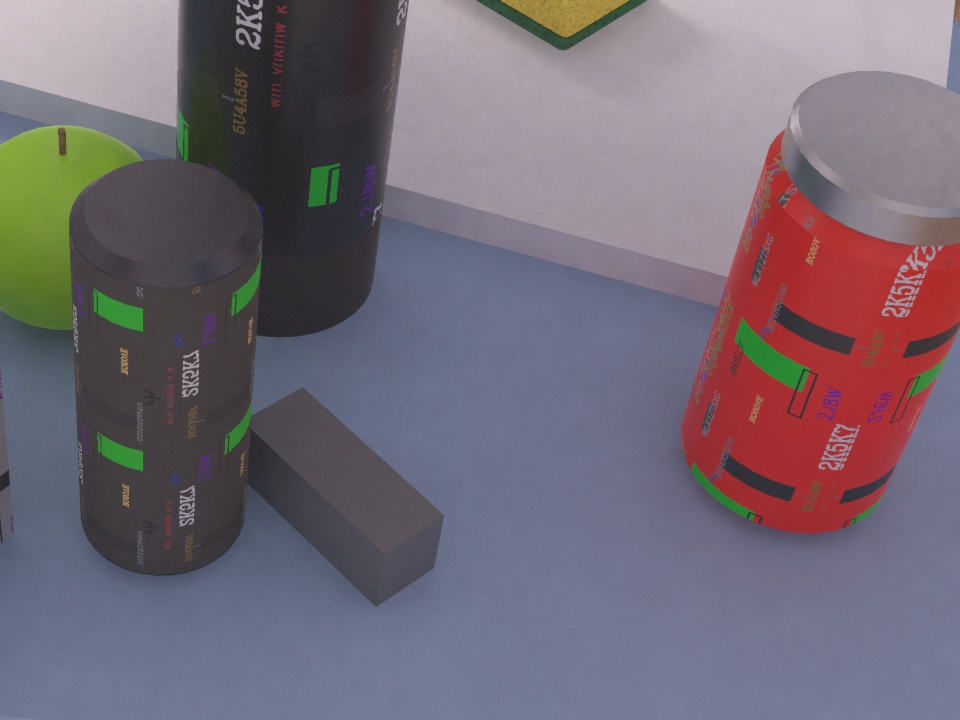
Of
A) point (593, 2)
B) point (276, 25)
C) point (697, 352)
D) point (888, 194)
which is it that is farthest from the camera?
point (593, 2)

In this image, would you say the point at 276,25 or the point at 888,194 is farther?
the point at 276,25

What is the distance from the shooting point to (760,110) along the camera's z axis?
75.7cm

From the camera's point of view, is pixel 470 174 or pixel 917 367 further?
pixel 470 174

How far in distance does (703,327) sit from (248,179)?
0.193m

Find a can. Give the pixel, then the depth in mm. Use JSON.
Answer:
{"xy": [164, 361], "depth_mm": 487}

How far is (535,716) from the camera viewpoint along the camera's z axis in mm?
542

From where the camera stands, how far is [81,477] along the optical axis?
54.5 cm

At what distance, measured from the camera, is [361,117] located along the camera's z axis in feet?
1.918

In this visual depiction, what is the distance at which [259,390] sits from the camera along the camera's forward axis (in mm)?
623

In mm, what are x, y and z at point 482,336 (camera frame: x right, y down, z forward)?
(1, -9, 658)

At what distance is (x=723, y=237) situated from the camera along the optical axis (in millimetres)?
693

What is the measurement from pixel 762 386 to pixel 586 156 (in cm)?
18.4

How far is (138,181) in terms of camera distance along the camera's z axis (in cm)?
49.0

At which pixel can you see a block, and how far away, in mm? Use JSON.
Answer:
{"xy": [342, 496], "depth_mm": 558}

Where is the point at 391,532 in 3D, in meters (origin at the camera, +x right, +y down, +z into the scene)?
(-0.028, 0.054, 0.551)

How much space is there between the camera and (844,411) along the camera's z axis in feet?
1.835

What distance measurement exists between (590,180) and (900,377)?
0.195 meters

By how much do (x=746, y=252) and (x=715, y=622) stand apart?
0.404ft
